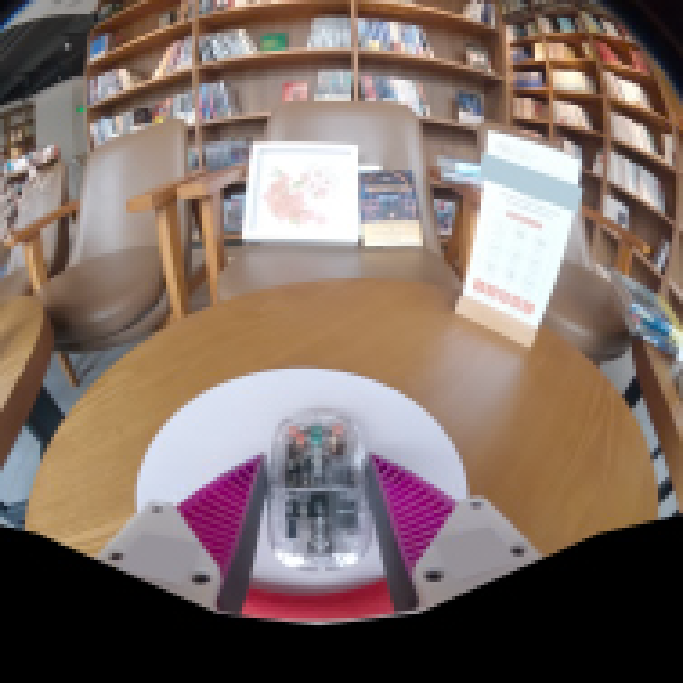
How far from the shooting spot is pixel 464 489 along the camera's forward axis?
0.20m

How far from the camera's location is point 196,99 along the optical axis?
1226 mm

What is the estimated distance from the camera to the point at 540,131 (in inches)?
86.76

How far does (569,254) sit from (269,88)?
186.9 cm

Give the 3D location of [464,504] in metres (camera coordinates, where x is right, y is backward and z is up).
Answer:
(0.047, -0.100, -0.060)

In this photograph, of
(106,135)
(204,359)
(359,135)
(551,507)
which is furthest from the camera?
(106,135)

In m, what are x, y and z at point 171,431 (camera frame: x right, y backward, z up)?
(-0.135, -0.221, -0.074)

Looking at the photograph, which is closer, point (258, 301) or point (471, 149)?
point (258, 301)

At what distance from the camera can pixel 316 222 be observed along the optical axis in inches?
30.71

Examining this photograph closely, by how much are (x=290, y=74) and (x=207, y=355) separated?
200.4 centimetres

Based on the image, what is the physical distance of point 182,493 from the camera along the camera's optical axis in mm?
183

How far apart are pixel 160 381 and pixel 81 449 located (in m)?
0.11

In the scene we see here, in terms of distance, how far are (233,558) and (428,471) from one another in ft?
0.55

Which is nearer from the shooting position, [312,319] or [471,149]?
[312,319]

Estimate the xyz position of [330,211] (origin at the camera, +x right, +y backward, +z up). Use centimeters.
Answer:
(-2.4, -78.1, 34.1)

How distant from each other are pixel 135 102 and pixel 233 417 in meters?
2.40

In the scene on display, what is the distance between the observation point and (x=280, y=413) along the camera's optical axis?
0.25 meters

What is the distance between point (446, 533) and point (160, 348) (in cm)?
31.9

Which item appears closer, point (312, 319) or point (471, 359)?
point (471, 359)

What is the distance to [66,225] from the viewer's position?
87.4 centimetres

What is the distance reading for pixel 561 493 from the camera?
18.4cm

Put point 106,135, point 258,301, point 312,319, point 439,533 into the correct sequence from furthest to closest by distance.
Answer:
point 106,135, point 258,301, point 312,319, point 439,533

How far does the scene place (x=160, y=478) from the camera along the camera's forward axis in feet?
0.61
